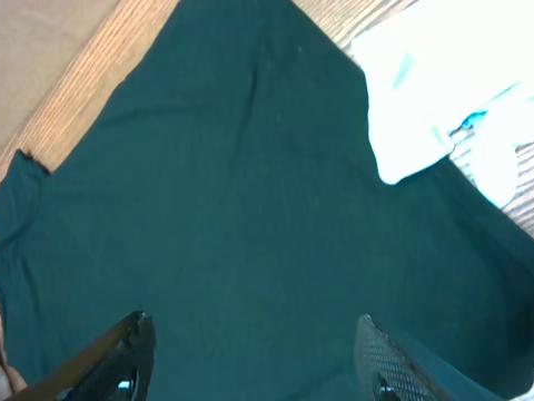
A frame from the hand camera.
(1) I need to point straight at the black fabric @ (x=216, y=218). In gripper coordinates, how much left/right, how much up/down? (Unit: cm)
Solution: Aligning the claw with the black fabric @ (x=216, y=218) in the gripper's frame takes 4.2 cm left and 10.8 cm down.
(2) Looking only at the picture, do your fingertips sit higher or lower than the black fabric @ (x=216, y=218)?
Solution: The fingertips are lower in the picture.
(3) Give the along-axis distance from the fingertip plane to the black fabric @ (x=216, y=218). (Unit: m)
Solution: 0.270 m.
